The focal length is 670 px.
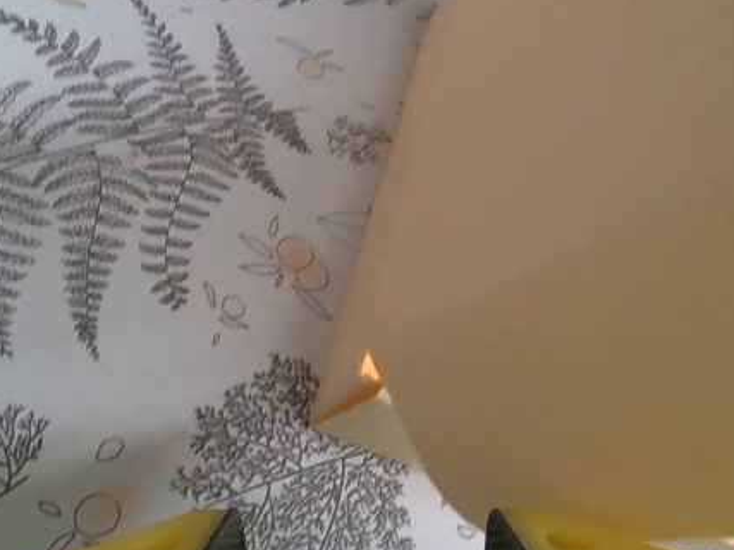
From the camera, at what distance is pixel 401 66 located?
0.232m

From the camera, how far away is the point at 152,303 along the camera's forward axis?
0.161 metres

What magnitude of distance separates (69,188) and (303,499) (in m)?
0.095

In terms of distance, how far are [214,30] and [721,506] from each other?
7.22 inches

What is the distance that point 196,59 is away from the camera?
19.6 centimetres

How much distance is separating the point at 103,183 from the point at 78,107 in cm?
2.3

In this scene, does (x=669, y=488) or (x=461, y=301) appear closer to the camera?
(x=669, y=488)

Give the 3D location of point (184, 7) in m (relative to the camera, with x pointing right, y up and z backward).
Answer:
(-0.055, 0.081, -0.203)

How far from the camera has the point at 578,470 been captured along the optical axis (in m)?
0.095

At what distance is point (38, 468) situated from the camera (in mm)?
136

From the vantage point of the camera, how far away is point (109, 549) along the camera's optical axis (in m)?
0.076

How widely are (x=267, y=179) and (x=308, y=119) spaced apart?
27 millimetres

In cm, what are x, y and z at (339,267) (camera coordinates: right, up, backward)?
(-0.8, 0.2, -18.7)

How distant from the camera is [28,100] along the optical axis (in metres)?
0.169

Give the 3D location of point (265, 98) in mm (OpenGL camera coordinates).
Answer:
(-30, 53, -201)

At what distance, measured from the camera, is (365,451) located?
6.58 inches

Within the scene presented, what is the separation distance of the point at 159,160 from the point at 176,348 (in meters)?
0.052

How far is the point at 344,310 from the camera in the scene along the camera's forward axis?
0.583ft

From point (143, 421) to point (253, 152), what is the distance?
8.3cm

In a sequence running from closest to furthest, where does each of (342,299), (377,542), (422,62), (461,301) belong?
(461,301), (377,542), (342,299), (422,62)

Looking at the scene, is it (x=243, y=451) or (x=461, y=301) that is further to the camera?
(x=243, y=451)

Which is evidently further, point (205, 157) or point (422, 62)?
point (422, 62)

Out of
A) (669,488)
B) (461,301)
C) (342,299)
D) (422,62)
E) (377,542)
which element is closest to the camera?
(669,488)
